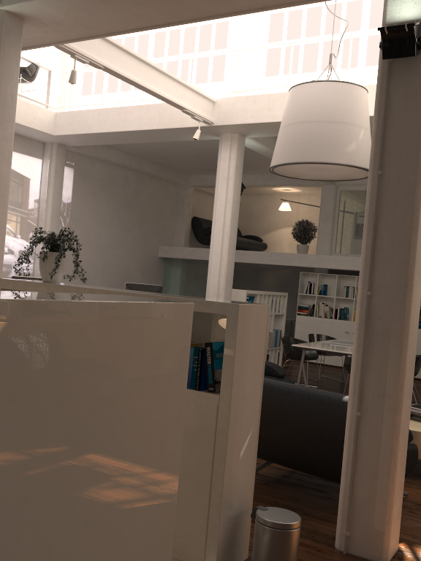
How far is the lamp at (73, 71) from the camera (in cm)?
902.6
